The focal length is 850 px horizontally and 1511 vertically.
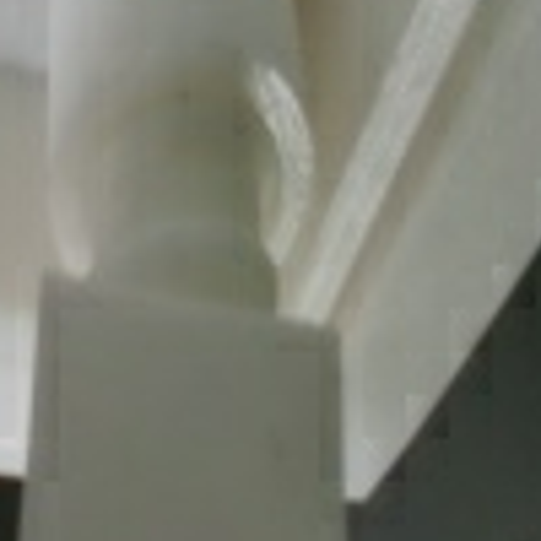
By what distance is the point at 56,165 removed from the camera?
0.336 feet

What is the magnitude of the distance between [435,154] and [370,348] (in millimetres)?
26

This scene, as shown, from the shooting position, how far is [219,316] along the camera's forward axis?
0.087 metres

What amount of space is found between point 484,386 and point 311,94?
0.091 m

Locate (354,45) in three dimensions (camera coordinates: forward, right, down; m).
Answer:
(0.112, 0.011, -0.016)

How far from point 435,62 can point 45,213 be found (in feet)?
0.183

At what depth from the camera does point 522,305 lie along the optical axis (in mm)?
184

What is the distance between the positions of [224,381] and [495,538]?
166 millimetres

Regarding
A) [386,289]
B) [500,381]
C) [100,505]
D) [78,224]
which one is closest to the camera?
[100,505]

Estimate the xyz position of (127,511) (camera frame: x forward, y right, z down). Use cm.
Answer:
(8.2, -1.4, 1.3)

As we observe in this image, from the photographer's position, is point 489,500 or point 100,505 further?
point 489,500

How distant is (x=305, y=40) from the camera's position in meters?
0.123

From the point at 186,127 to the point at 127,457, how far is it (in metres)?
0.025

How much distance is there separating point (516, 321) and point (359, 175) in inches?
3.34

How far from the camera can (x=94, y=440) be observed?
83 millimetres

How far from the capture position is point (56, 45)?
10.5 centimetres

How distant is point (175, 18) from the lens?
96 millimetres

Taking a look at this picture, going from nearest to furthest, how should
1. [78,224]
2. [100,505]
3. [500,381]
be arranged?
1. [100,505]
2. [78,224]
3. [500,381]

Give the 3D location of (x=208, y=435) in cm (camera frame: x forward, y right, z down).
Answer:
(8.5, -0.6, 0.9)

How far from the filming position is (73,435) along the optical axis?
8.3 centimetres

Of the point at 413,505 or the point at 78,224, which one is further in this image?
the point at 413,505

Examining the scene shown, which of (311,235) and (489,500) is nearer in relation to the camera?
(311,235)

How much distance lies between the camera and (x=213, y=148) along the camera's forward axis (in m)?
0.098
